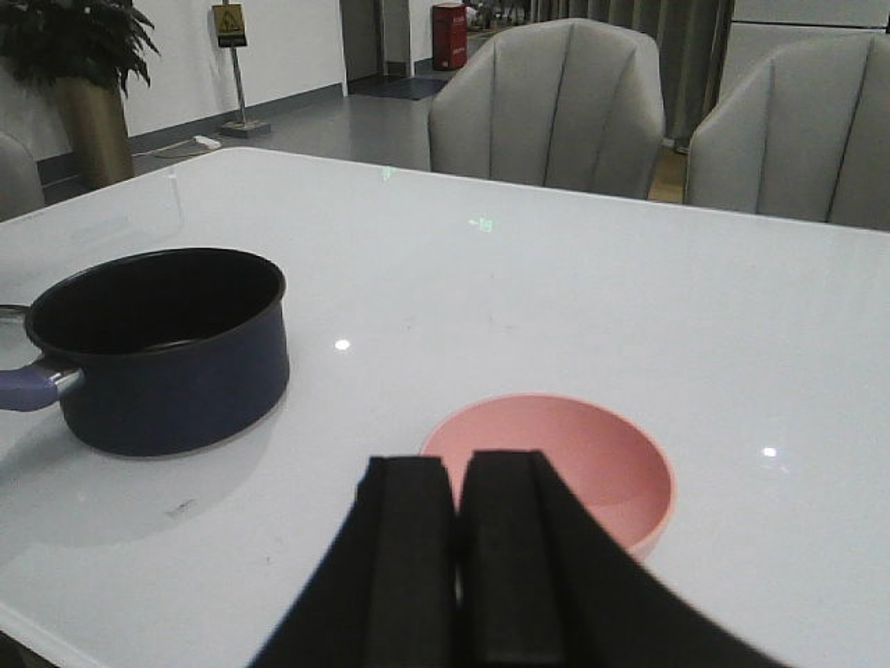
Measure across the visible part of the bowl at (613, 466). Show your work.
Actual size: about 13.2 cm
Edges: (438, 425), (673, 499)
Size in pixels = sqrt((673 - 438)^2 + (499 - 425)^2) = 246 px
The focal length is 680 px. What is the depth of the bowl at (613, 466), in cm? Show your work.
Depth = focal length * actual size / size in pixels = 680 * 13.2 / 246 = 36.5 cm
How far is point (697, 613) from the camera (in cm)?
7.3
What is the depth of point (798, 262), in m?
0.736
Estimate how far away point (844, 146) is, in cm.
117.4
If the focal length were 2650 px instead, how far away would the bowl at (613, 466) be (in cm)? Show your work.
Depth = focal length * actual size / size in pixels = 2650 * 13.2 / 246 = 142.2 cm
